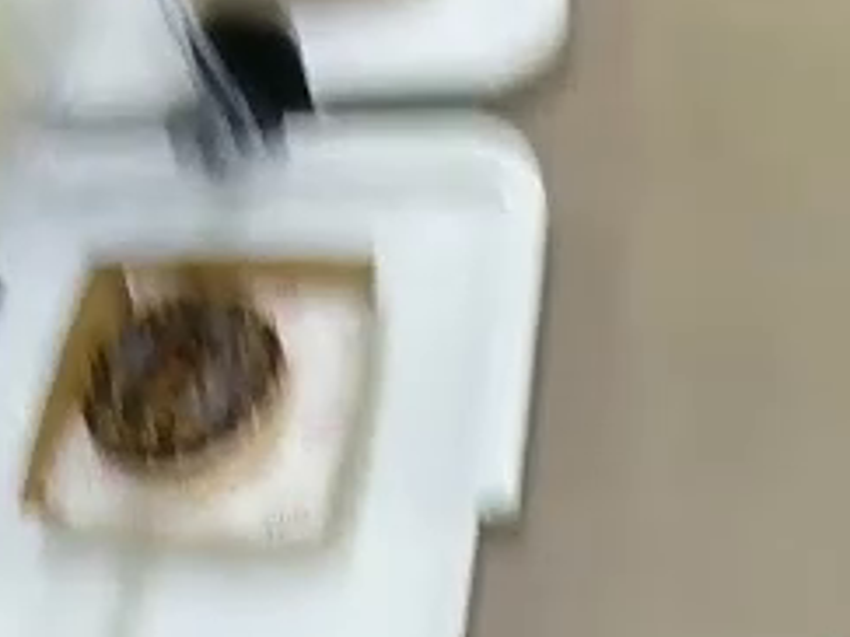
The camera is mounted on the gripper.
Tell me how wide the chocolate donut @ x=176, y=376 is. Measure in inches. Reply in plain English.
The width of the chocolate donut @ x=176, y=376 is 3.6 inches.
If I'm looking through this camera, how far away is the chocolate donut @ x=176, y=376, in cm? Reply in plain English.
The chocolate donut @ x=176, y=376 sits 54.0 centimetres from the camera.
